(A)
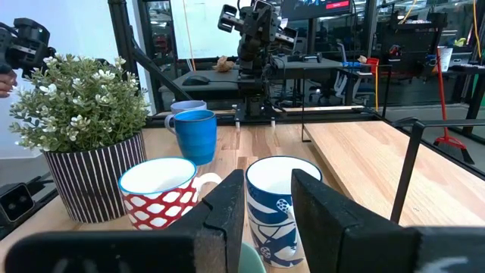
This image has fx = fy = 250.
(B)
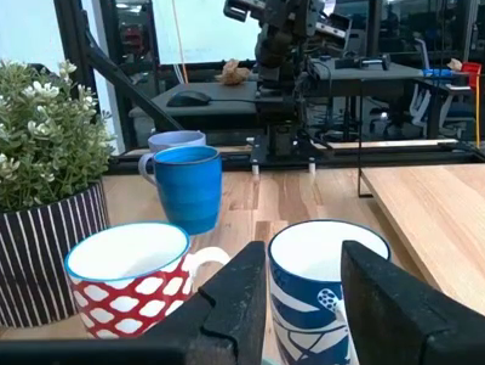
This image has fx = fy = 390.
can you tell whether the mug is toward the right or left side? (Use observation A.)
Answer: left
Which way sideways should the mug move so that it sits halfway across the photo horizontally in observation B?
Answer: right
